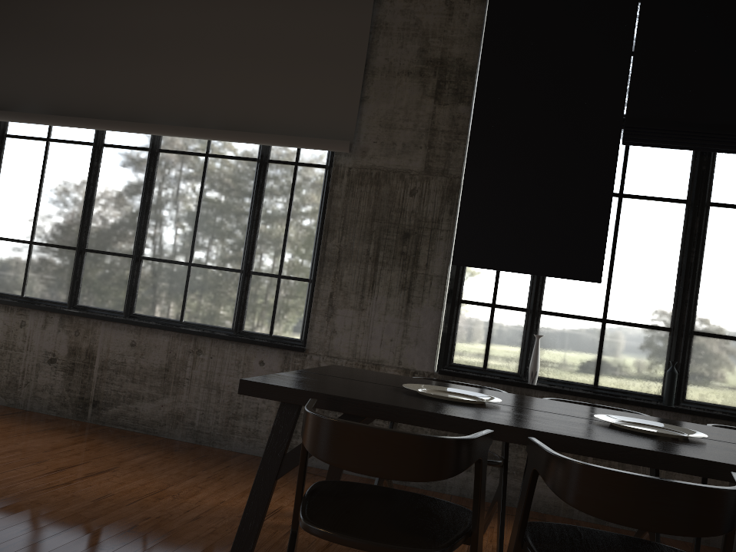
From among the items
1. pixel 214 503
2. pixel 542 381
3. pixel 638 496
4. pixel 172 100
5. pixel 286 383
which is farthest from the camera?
pixel 172 100

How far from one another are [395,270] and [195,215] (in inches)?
78.7

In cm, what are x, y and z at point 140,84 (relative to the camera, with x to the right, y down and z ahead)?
(-215, -180, 648)

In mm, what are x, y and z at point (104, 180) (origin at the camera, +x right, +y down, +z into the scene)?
(-2557, -929, 6632)

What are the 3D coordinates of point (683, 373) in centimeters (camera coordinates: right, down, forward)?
(248, 77, 532)

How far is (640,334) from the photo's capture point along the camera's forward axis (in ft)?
17.9

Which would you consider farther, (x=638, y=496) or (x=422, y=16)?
(x=422, y=16)

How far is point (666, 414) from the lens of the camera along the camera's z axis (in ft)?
17.3

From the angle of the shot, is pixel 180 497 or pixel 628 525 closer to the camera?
pixel 628 525

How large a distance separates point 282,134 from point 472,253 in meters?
1.99

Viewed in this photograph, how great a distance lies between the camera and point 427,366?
570 cm

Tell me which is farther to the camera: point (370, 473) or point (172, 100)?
point (172, 100)

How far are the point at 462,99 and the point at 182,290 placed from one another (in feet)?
10.0

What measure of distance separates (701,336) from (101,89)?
18.9 feet

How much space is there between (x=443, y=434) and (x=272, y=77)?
3.49 meters

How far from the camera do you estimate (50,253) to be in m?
6.69

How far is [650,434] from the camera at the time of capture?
317 centimetres

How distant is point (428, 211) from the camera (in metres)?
5.81

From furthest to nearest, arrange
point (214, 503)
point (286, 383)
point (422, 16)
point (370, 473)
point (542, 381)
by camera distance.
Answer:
point (422, 16), point (542, 381), point (214, 503), point (286, 383), point (370, 473)

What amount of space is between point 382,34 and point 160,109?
7.15 feet

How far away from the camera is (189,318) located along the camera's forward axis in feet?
20.7

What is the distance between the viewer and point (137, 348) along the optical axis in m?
6.29

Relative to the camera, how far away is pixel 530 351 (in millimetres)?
5593
